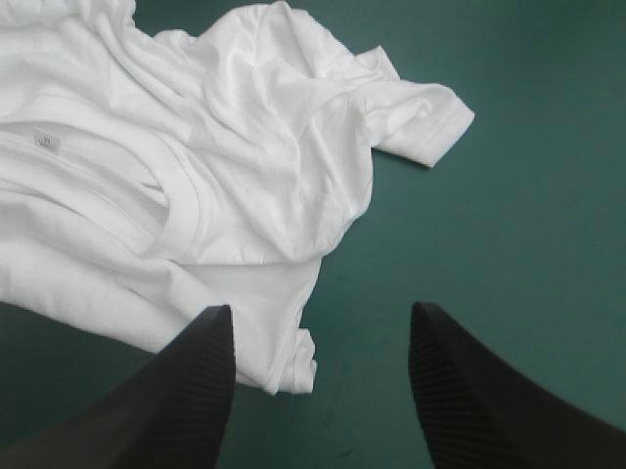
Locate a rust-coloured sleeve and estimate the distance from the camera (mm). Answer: I can't find the rust-coloured sleeve in this picture.
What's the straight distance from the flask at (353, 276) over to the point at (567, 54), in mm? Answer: I don't see the flask anywhere in the frame.
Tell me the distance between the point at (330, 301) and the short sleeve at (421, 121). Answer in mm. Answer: ~137mm
